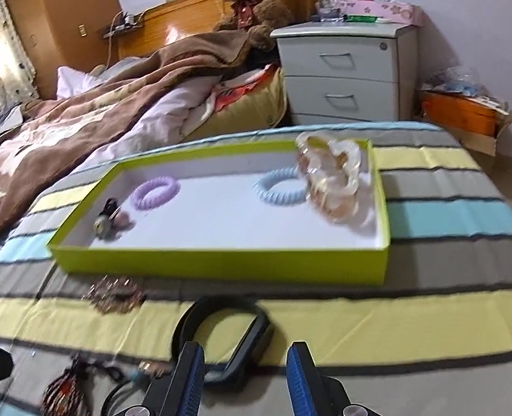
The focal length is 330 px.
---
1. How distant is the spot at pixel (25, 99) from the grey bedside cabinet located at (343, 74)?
250.2 cm.
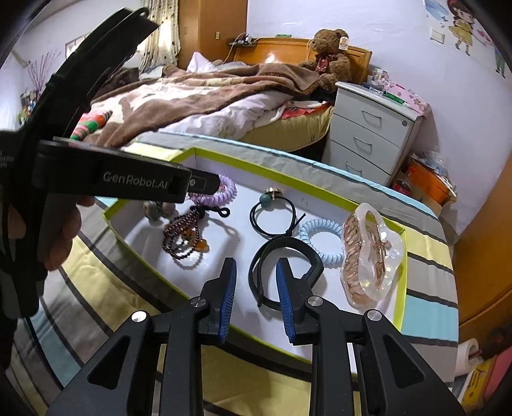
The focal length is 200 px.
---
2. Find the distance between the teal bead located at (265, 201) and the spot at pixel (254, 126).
56.2 cm.
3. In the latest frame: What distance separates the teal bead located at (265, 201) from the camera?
20.7 cm.
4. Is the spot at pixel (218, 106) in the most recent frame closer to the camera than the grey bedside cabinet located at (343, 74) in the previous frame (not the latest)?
Yes.
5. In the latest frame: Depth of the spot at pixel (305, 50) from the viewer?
105.3 cm.
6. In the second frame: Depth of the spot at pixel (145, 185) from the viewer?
8.5 cm.
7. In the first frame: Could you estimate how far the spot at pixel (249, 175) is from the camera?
33.0 cm.
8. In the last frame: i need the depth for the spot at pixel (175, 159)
22.4 cm.
